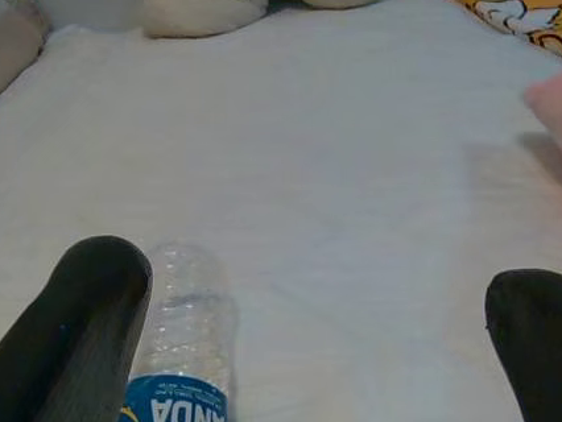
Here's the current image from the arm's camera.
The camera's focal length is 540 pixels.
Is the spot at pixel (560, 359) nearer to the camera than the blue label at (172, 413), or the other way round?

the spot at pixel (560, 359)

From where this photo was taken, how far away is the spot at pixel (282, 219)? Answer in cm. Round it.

46 cm

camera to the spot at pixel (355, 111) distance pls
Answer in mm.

630 mm

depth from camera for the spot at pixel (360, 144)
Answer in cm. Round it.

56 cm

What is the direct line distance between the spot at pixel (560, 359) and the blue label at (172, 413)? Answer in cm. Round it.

20 cm

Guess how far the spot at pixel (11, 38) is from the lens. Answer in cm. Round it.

97 cm

